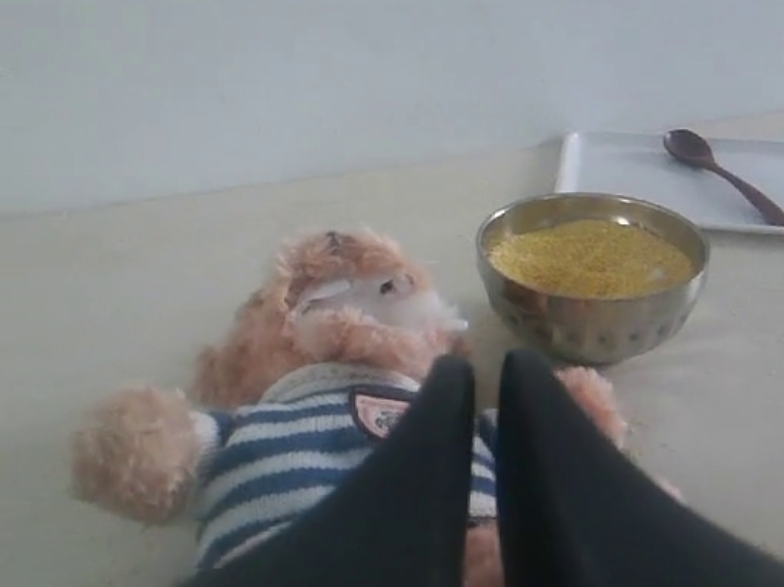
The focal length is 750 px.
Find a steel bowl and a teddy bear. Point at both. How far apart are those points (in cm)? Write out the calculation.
Steel bowl: pixel (578, 331), depth ≈ 40.5 cm
Teddy bear: pixel (329, 349), depth ≈ 31.1 cm
Offset across the image ≈ 11.4 cm
Depth offset = 40.5 - 31.1 = 9.4 cm
Straight-line distance = √(offset across the image² + depth offset²) = √(11.4² + 9.4²) = 14.8 cm
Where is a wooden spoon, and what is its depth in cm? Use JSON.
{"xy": [681, 143], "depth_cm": 73.1}
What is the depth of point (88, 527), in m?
0.349
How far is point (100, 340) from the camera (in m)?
0.474
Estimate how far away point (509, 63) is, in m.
0.711
